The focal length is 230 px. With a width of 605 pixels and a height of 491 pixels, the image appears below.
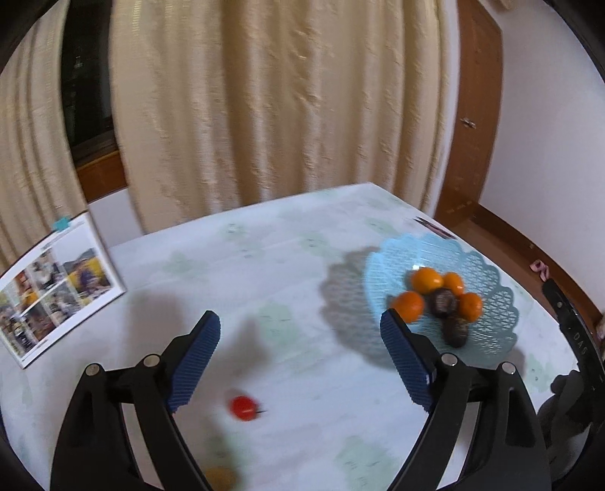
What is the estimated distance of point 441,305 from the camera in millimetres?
241

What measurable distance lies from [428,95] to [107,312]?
114.4 centimetres

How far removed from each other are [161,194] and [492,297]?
75.7cm

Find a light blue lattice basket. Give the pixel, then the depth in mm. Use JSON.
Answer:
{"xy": [487, 271], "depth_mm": 254}

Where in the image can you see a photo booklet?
(53, 283)

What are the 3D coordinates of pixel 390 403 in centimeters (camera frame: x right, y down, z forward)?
(8.9, 15.2, 18.1)

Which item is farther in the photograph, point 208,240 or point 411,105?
point 411,105

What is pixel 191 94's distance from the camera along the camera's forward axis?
38.4 cm

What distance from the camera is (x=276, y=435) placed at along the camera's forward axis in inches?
6.36

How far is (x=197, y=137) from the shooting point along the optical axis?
45.2 centimetres

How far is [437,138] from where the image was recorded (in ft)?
2.603

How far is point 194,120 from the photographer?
42.6 cm

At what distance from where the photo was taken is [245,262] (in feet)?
1.136

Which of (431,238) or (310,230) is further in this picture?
(310,230)

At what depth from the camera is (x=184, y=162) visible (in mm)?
513

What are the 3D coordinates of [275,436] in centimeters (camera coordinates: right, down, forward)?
(-2.2, 17.0, 16.1)

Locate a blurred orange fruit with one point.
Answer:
[219, 476]

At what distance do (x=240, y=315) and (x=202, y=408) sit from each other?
124 mm

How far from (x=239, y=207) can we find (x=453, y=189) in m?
1.600

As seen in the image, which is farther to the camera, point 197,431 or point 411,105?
point 411,105

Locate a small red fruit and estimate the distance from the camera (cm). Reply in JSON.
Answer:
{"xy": [244, 408], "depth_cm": 16.6}
